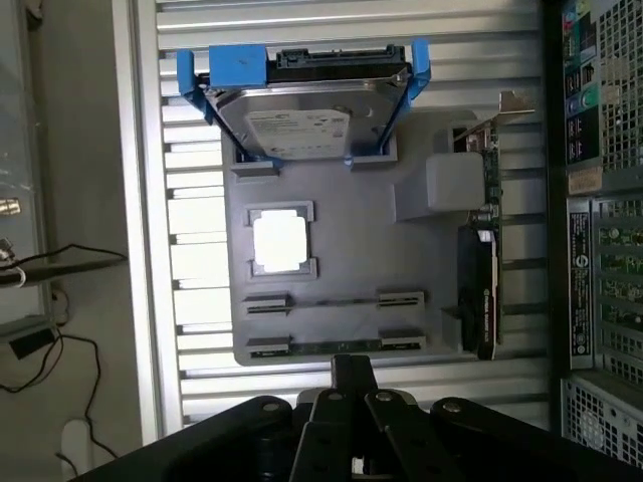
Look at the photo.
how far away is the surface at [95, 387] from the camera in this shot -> I'd say 47.4 inches.
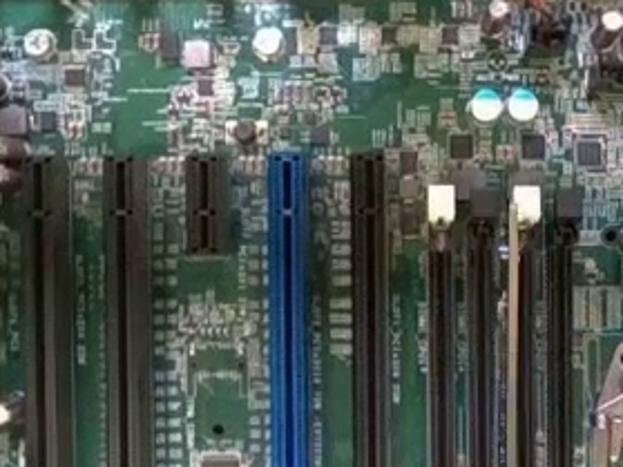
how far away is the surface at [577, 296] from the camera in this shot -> I'd say 8.8 inches.
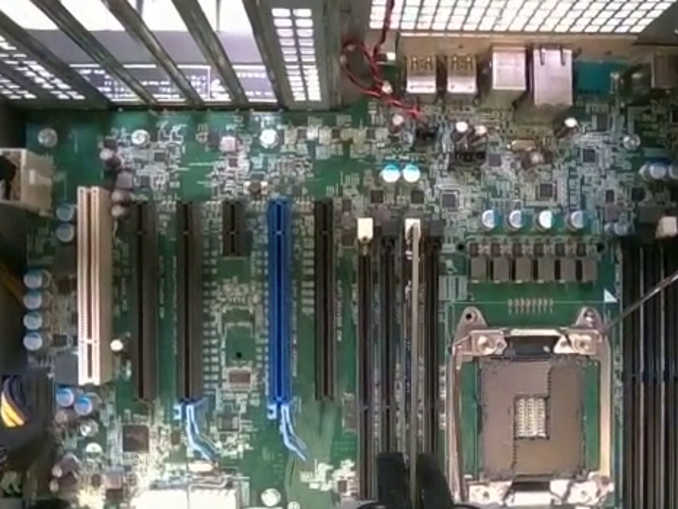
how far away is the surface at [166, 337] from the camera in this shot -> I'd say 10.4 inches.
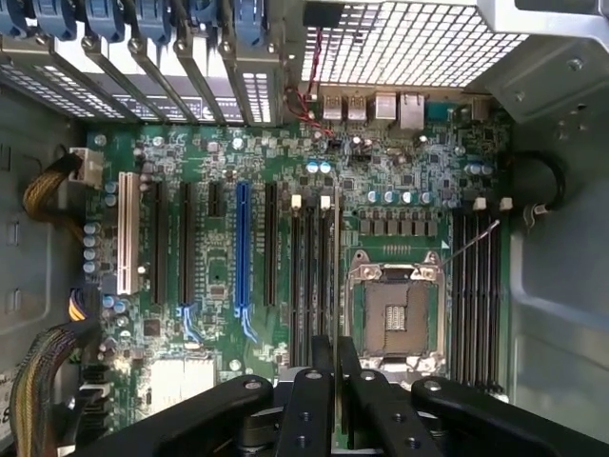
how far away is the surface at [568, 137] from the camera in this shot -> I'd say 9.2 inches.
